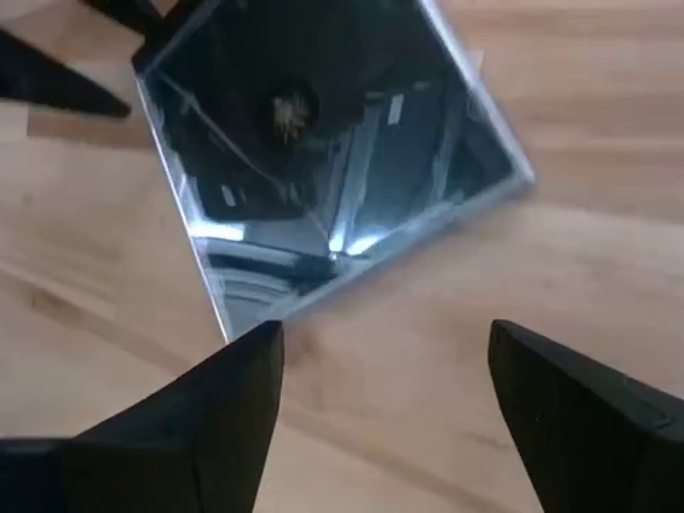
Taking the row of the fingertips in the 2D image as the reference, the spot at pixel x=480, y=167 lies above it.
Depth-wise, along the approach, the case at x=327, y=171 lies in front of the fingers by 7 centimeters.
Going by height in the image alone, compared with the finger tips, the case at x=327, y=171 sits higher.
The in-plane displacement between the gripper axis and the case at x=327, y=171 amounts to 2 centimeters to the left and 3 centimeters up.
